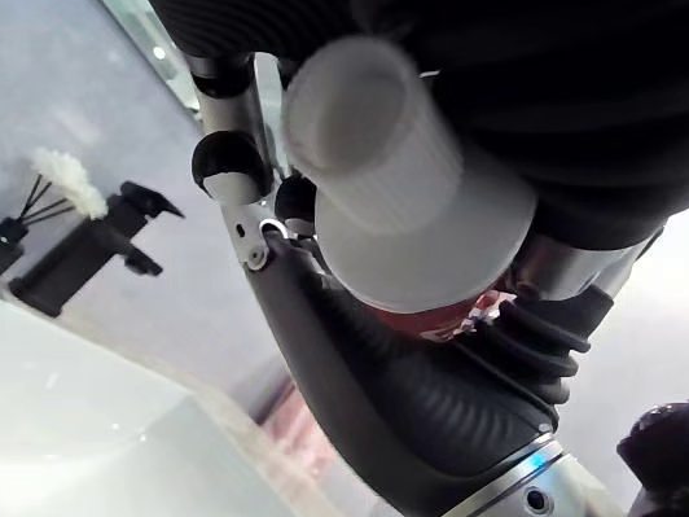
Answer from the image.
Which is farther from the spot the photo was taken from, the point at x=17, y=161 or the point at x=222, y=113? The point at x=17, y=161
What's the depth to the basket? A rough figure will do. Not in view
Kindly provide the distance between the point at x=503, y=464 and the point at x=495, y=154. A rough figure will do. About 6 centimetres
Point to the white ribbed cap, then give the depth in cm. x=372, y=127, 6 centimetres
